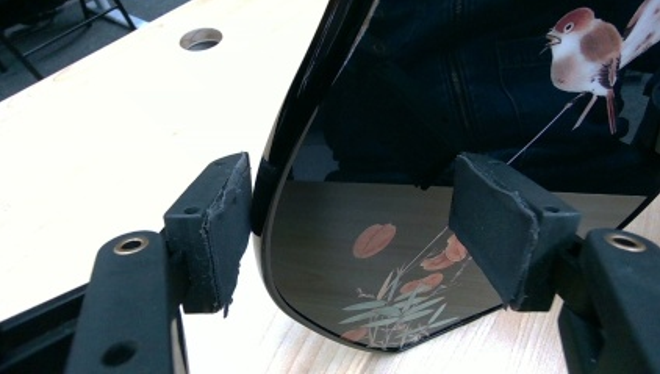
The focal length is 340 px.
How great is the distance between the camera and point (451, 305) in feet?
0.591

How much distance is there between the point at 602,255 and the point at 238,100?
1.018 feet

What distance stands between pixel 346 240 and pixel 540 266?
59 millimetres

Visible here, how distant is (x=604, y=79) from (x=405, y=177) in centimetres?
8.6

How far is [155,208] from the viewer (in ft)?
0.833

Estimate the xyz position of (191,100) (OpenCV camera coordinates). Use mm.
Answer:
(-134, -83, 326)

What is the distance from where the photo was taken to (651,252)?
0.210 ft

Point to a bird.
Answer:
[588,46]

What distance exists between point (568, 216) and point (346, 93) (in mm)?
56

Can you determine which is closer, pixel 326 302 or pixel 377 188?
pixel 377 188

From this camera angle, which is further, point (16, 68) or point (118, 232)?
point (16, 68)

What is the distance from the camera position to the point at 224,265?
0.081m

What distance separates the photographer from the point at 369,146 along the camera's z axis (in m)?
0.096

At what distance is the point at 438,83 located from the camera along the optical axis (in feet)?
0.305

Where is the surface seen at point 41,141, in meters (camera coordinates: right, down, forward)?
(-0.256, -0.040, 0.298)

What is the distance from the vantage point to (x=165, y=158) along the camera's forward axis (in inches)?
11.14

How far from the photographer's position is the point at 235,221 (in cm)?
8.7

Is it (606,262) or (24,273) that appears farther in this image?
(24,273)
